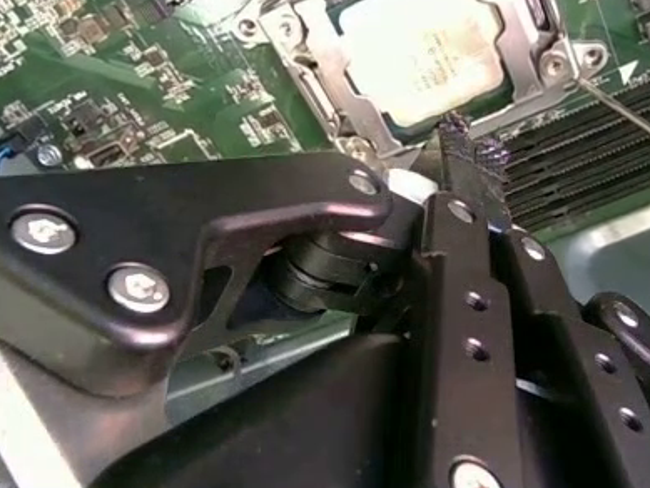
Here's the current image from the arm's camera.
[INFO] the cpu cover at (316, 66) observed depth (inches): 8.2
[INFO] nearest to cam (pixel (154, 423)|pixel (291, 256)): pixel (154, 423)
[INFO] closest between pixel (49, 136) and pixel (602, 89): pixel (602, 89)
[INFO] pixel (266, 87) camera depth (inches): 8.6
